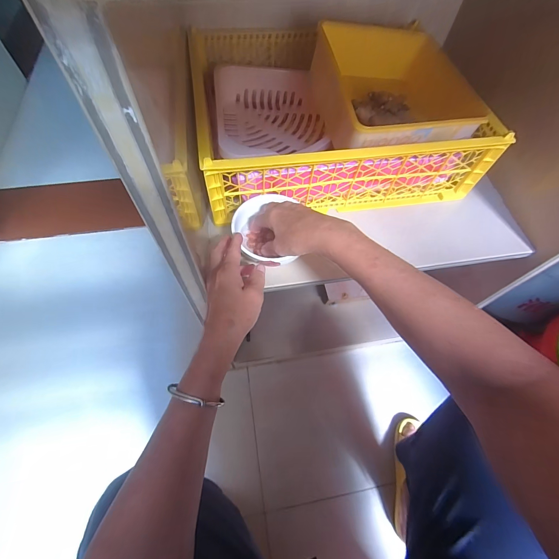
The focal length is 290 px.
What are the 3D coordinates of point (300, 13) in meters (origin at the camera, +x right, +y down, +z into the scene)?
(0.039, -0.491, 0.536)

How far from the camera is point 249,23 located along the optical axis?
54.1 cm

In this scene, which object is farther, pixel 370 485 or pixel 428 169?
pixel 370 485

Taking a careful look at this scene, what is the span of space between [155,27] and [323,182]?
394 millimetres

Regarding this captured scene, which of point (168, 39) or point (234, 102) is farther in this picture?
point (234, 102)

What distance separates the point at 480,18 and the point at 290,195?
54.8 cm

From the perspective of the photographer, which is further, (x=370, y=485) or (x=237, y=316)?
(x=370, y=485)

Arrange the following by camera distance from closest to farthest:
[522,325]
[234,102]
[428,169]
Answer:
[428,169]
[234,102]
[522,325]

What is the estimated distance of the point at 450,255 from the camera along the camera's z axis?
53.1 cm

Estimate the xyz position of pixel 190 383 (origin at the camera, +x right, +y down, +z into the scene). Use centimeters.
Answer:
(-8.6, 10.0, 28.0)

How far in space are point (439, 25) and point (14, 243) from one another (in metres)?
1.253

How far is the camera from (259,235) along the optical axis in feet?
1.440

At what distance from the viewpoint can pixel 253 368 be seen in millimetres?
752

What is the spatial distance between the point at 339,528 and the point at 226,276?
25.00 inches

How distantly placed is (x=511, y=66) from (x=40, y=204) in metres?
1.394

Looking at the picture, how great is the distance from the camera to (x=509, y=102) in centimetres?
57.5

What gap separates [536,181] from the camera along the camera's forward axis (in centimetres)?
53.6

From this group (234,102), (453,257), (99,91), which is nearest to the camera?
(99,91)

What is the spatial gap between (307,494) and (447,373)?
1.836 ft

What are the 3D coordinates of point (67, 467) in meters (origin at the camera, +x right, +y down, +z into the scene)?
(-0.503, 0.445, 0.688)

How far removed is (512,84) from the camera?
1.850 ft

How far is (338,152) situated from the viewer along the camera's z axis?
408mm

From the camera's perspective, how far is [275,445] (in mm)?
687
